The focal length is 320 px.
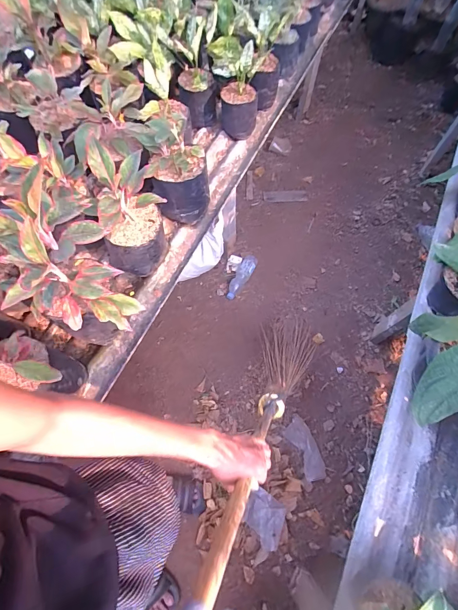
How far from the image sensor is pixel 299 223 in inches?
60.80

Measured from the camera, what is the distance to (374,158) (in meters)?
1.594

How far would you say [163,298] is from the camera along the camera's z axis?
2.938 ft

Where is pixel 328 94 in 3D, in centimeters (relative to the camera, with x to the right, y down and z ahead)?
(52.5, -110.9, 170.0)

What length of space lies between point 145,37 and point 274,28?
35.3 cm

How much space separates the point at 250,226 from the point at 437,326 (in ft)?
3.473

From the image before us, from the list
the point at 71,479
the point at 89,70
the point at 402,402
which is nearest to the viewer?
the point at 71,479

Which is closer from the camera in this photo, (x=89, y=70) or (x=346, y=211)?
(x=89, y=70)

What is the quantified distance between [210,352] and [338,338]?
546 mm

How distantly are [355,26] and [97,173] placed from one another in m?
1.814

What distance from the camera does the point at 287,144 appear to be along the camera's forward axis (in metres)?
1.661

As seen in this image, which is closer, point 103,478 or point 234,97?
point 103,478

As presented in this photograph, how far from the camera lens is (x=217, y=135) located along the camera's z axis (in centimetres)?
105.2

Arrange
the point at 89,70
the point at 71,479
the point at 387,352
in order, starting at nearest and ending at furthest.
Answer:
the point at 71,479, the point at 89,70, the point at 387,352

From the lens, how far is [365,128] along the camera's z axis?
1.661 metres

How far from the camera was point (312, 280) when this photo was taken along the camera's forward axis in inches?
57.08

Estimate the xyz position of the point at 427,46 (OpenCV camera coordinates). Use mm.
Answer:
(964, -1258, 1566)

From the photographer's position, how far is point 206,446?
0.456 m

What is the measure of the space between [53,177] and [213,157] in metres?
0.518

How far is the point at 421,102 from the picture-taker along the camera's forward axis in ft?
5.366

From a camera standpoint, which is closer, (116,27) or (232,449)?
(232,449)

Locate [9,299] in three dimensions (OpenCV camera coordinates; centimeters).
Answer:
(-37.3, -0.9, 54.7)

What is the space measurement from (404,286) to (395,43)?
4.183 feet
